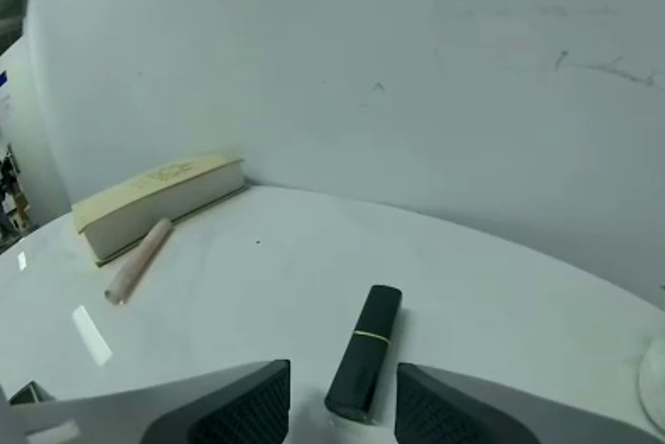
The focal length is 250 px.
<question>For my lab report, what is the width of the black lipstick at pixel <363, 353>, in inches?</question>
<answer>approx. 0.8 inches</answer>
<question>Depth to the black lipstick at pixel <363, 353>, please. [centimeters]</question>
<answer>approx. 11.7 centimeters</answer>
